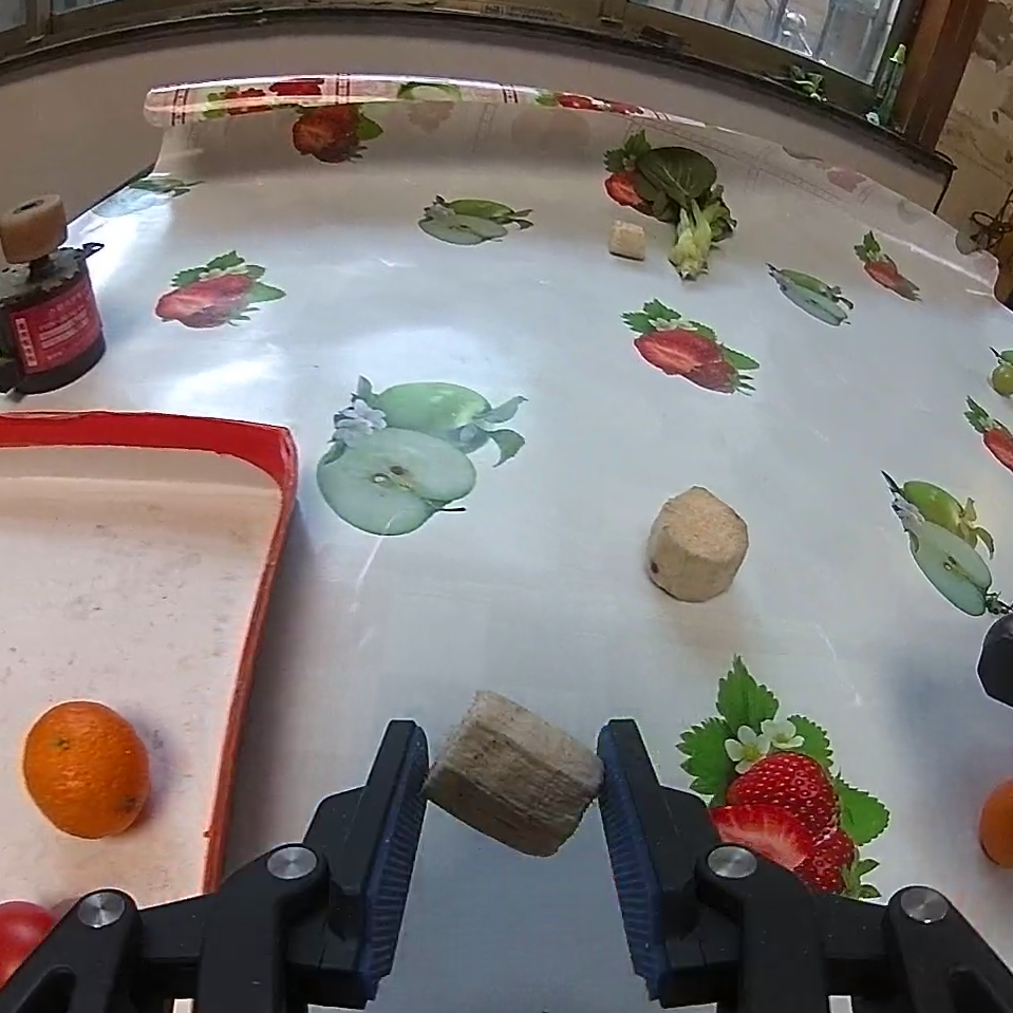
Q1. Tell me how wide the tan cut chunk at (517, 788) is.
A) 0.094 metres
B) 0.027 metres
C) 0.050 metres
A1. B

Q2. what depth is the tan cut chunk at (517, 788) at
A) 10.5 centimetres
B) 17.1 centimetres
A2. A

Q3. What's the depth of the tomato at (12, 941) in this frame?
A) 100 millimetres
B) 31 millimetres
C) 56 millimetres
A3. A

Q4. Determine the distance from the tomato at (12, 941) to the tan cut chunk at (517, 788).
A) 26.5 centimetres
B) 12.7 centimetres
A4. B

